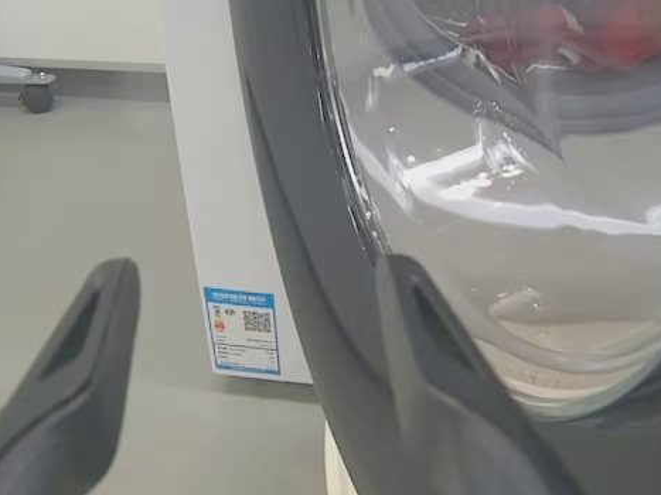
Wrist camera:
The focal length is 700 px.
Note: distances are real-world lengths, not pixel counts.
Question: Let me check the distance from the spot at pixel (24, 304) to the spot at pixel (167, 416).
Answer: 23.6cm

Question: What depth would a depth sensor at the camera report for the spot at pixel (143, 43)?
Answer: 102.0cm

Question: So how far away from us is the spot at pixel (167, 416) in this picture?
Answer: 63.5cm

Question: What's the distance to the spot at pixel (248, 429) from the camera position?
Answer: 62.8cm

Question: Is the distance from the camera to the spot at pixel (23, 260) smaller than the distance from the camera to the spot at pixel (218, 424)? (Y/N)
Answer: N

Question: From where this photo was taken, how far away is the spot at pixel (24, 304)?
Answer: 74.5cm

